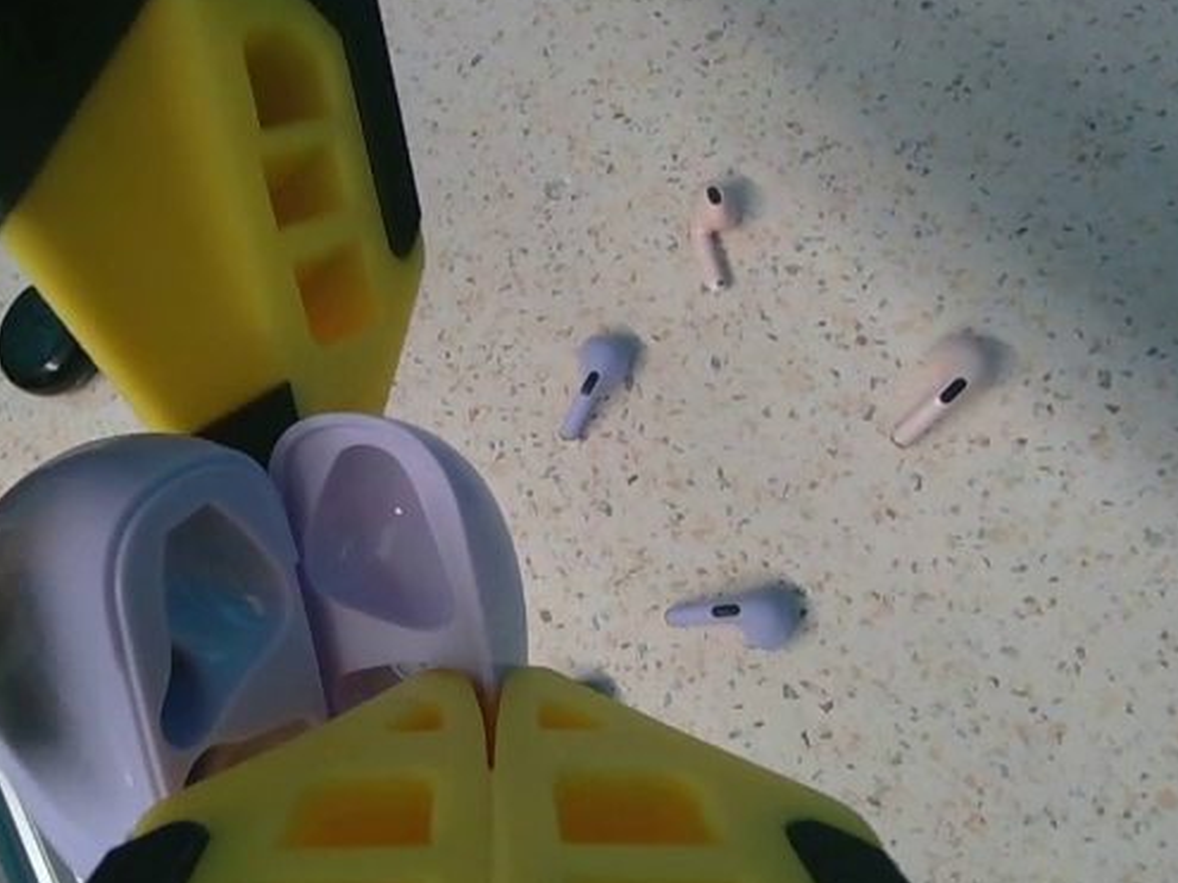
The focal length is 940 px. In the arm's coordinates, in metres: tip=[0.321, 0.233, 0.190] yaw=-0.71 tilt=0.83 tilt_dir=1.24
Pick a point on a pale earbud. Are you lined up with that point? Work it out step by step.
Pale earbud: pixel (960, 362)
Spot straight below the gripper: (740, 677)
Gap right in the picture: about 0.064 m
Gap up in the picture: about 0.077 m
Picture right, in the arm's axes = (cos(yaw), sin(yaw)) = (cos(-0.71), sin(-0.71)) = (0.758, -0.652)
Picture up, in the arm's axes = (-sin(yaw), cos(yaw)) = (0.652, 0.758)
Move = gap right * picture right + gap up * picture up = 0.064 * (0.758, -0.652) + 0.077 * (0.652, 0.758) = (0.099, 0.017) m
New position = tip + move = (0.321, 0.233) + (0.099, 0.017) = (0.420, 0.250) m
Length of the move = sqrt(0.099^2 + 0.017^2) = 0.100 m
Lined up (within 0.02 m)? 0.100 >= 0.02, so no
